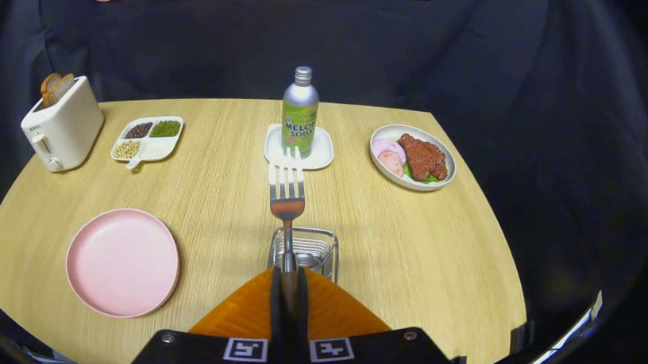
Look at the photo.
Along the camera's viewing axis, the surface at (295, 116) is 42 cm out.
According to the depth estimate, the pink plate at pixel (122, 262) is 29 cm from the camera.
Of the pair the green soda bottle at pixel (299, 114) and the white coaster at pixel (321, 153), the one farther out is the white coaster.
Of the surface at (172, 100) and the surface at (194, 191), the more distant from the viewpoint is the surface at (172, 100).
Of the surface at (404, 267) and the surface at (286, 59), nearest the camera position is the surface at (404, 267).
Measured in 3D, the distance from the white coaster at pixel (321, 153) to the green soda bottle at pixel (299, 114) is 13 cm.
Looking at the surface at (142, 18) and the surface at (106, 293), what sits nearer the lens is the surface at (106, 293).
